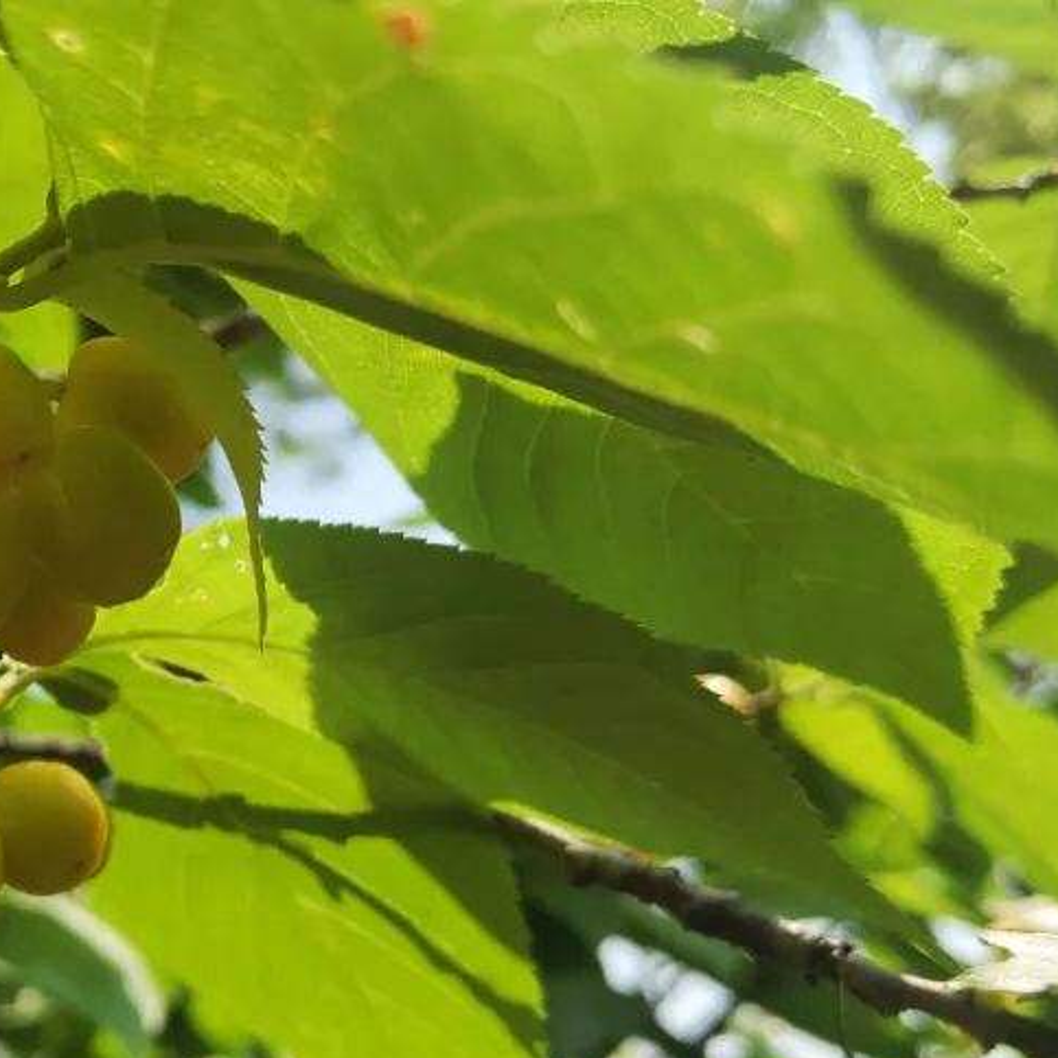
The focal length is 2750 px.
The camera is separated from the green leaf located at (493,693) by 21 centimeters.
